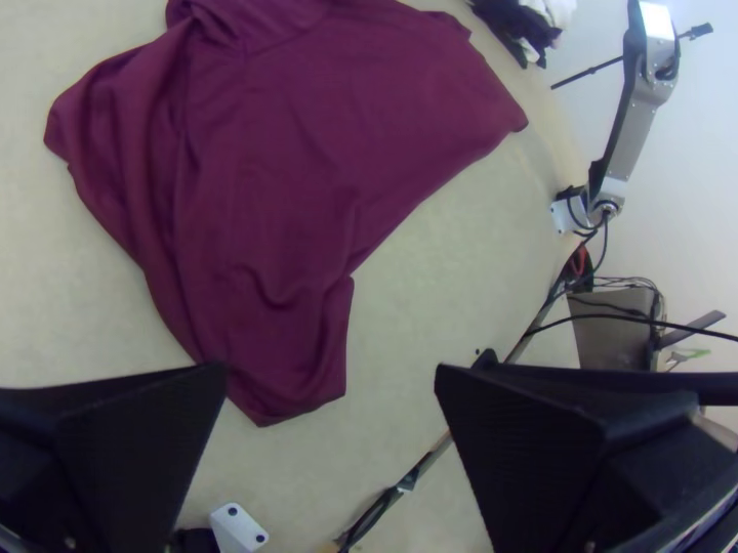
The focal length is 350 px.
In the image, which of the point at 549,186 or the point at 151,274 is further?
the point at 549,186

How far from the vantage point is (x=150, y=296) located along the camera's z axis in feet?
0.700

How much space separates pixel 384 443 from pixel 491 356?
170 millimetres

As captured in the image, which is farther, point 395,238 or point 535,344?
point 535,344

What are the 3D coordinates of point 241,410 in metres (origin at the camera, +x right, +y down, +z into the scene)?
(-0.094, 0.101, 0.240)

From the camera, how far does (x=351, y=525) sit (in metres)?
0.279

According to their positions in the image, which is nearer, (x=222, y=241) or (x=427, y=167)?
(x=222, y=241)

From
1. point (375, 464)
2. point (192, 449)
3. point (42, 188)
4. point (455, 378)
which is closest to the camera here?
point (192, 449)

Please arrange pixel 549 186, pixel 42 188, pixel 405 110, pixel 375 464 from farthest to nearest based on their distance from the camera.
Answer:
pixel 549 186, pixel 405 110, pixel 375 464, pixel 42 188

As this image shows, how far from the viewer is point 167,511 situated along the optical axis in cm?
6.0

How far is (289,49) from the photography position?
272mm

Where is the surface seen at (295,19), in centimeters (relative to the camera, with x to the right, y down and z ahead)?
(-6.3, -24.8, 27.0)

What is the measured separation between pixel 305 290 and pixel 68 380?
199mm

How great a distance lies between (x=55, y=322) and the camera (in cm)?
17.1

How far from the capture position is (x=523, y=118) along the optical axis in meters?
0.471

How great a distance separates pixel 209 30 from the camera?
8.83 inches

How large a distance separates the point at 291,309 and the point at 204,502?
174 mm

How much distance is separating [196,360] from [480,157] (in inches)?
15.33

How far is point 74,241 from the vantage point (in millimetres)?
184

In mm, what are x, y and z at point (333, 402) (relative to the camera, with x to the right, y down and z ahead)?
(-28, 107, 284)

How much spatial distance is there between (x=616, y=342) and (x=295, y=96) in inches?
41.62

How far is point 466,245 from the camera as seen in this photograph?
397 millimetres

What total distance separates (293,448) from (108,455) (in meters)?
0.242
